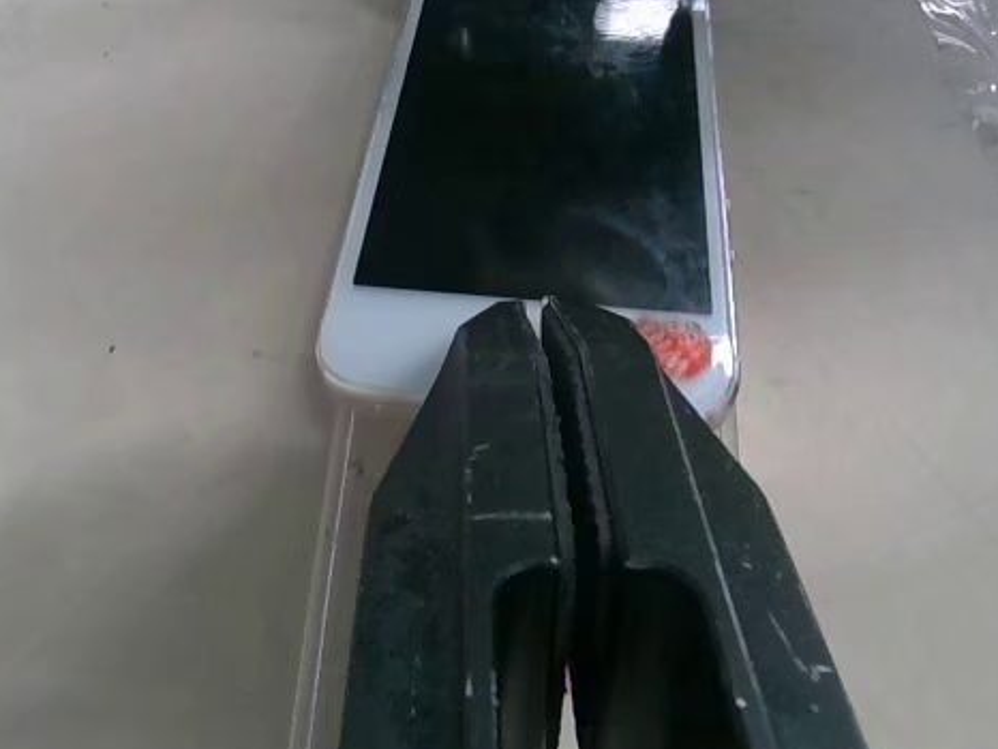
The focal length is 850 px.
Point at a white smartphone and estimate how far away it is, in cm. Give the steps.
Position in the image: (540, 163)
Opposite edges: (368, 147), (719, 165)
Apparent span = √((719 - 368)² + (165 - 147)²) = 351 px
Actual span ≈ 5.4 cm
Distance from the camera = focal length × actual span / apparent span = 850 × 5.4 / 351 = 13.1 cm
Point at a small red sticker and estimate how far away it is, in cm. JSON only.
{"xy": [679, 345], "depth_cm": 11.1}
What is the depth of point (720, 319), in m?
0.114
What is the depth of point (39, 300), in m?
0.129
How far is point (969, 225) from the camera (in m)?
0.129
